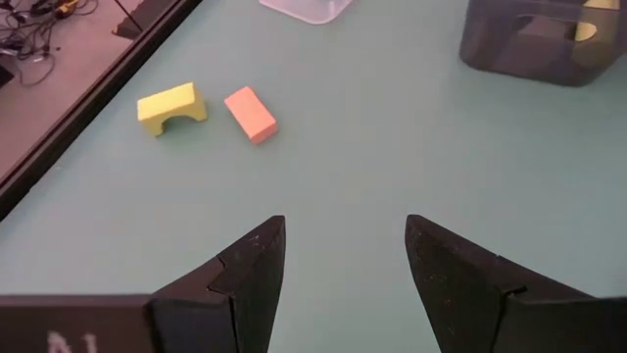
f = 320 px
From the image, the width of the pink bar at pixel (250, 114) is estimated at 3.2 cm.
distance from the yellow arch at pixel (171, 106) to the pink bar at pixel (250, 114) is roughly 7.9 cm
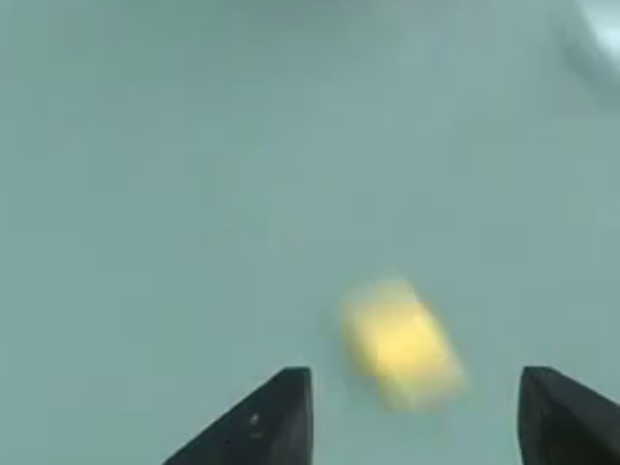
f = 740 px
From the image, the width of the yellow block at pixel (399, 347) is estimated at 3.7 cm.
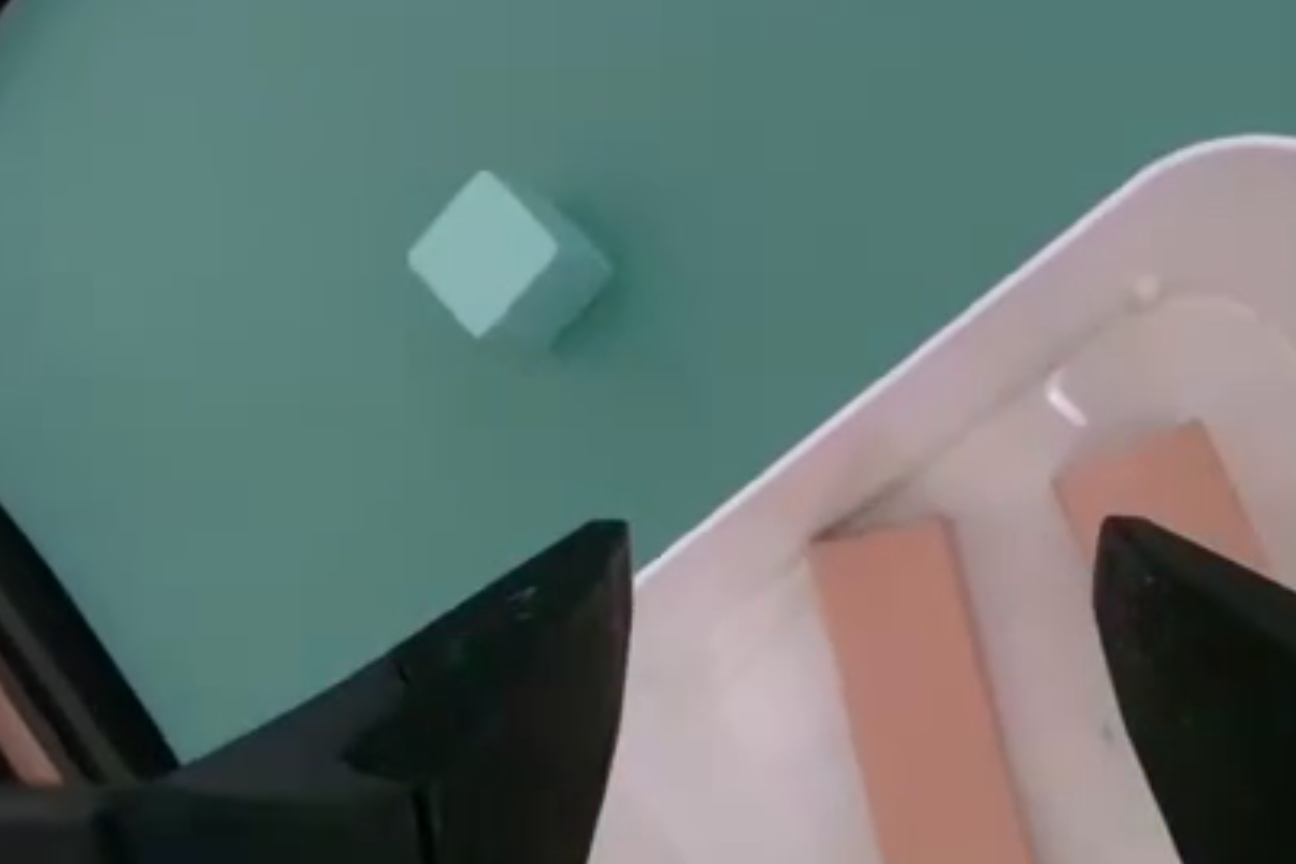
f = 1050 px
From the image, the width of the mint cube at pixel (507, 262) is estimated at 3.9 cm.
